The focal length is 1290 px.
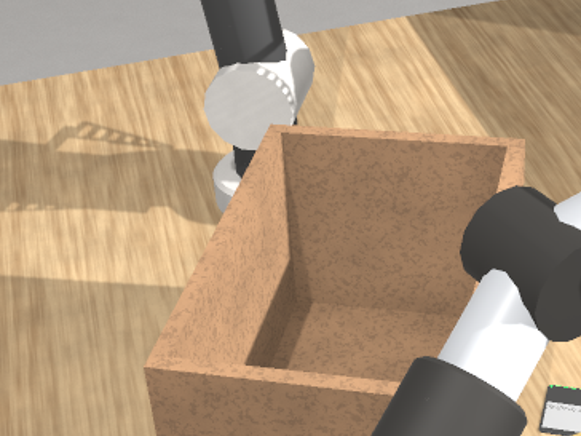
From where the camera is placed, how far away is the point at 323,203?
104.8 cm

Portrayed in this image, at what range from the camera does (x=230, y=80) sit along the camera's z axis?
114.2 centimetres

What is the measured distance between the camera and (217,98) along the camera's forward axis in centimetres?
115.5

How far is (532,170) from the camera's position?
49.66 inches

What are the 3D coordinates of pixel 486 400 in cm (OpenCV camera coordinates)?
(8.9, 8.3, 58.9)

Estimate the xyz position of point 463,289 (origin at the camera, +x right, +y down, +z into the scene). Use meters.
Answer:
(0.142, 0.059, 1.061)

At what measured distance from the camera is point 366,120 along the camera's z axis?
1.367m

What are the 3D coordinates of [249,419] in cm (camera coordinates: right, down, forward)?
(-2.5, 12.4, 79.6)

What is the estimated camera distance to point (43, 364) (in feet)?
3.515

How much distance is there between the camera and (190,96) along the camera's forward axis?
144.2cm

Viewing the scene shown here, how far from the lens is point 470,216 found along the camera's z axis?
3.345ft

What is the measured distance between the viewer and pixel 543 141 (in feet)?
4.278
